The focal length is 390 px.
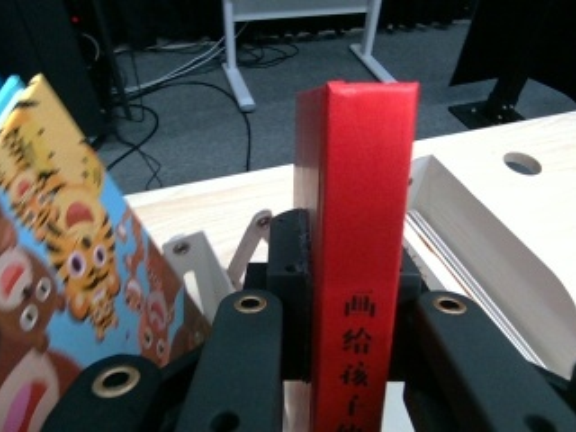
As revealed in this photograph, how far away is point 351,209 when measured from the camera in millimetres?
60

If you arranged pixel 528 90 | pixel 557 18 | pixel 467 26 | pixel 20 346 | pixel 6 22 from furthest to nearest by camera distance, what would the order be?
pixel 467 26, pixel 528 90, pixel 557 18, pixel 6 22, pixel 20 346

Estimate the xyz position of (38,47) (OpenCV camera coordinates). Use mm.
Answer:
(-781, -528, 1223)

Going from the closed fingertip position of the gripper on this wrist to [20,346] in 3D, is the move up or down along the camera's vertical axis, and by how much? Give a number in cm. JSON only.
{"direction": "down", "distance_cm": 2.7}

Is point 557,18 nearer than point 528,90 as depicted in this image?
Yes

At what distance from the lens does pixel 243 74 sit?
1.966 m

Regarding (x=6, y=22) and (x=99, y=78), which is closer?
(x=6, y=22)

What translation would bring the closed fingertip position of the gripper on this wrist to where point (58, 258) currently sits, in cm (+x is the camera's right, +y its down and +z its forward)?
(-8.4, 0.6, 1.1)

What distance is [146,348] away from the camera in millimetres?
173

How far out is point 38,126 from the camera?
126 mm

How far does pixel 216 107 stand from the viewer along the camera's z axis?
1755mm

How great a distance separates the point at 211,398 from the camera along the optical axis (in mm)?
51

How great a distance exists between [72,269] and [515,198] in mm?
495

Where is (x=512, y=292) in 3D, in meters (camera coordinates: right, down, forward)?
(0.124, 0.042, 0.214)

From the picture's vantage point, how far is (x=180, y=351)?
0.210 m

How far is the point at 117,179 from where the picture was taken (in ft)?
4.694

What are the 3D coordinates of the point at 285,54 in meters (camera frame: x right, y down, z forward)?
(-0.014, -0.888, 2.149)

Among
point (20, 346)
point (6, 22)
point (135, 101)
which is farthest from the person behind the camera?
point (135, 101)

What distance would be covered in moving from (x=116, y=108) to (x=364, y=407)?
6.147 feet

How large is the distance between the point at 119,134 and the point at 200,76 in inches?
22.03

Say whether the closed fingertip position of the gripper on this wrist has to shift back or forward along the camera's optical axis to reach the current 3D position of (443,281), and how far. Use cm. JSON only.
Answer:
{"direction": "forward", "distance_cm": 12.2}

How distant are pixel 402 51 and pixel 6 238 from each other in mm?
2446

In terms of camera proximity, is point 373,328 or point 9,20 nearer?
point 373,328

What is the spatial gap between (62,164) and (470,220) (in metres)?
0.209

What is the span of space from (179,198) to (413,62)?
6.769ft

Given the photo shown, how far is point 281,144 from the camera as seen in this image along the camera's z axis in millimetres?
1589

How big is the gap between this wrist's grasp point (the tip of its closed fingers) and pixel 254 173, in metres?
0.384
